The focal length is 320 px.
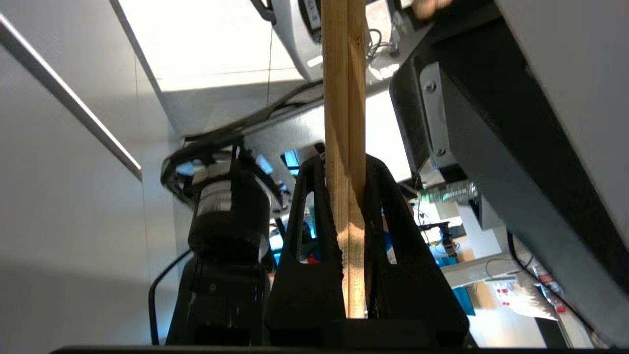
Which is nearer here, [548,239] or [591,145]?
[591,145]

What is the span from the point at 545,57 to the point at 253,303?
0.280 m

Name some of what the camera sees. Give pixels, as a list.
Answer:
- chopsticks (343, 98)

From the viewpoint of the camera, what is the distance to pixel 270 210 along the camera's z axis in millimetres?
357

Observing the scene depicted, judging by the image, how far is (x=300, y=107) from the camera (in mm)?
306

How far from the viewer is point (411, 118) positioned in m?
0.315

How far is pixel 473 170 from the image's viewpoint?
0.284 m

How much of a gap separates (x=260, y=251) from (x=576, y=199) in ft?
0.824

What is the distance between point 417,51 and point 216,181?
0.763ft

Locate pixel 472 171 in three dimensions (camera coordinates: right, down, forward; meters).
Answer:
(0.144, -0.009, 0.284)

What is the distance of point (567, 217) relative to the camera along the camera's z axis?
17.2 cm

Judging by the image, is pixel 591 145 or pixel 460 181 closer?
pixel 591 145

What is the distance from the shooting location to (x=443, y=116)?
30.6cm

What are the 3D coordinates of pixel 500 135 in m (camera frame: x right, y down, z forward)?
(0.121, -0.030, 0.204)

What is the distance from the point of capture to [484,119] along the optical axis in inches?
8.52

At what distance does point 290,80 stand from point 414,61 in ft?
2.791

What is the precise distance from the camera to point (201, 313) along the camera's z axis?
0.280 metres

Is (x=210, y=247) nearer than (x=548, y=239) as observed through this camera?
No
